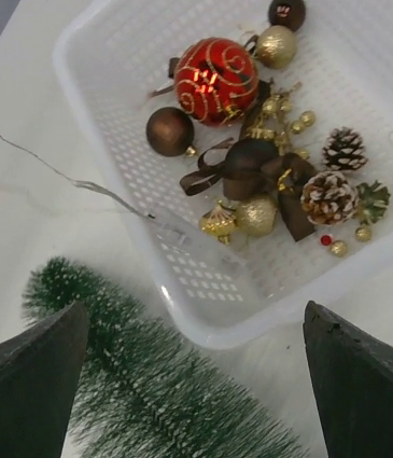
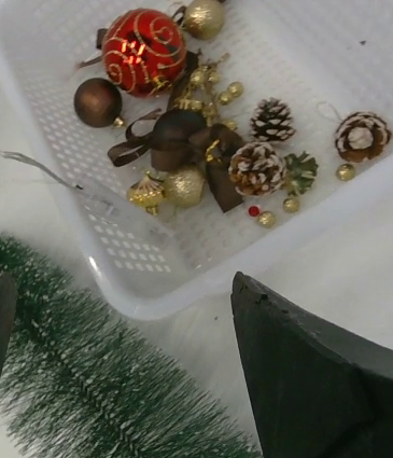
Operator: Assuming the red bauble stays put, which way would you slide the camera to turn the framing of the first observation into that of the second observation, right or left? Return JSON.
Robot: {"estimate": "right"}
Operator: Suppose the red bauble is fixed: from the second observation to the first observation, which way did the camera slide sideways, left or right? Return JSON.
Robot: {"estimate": "left"}
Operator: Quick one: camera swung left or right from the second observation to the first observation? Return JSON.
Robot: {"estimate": "left"}
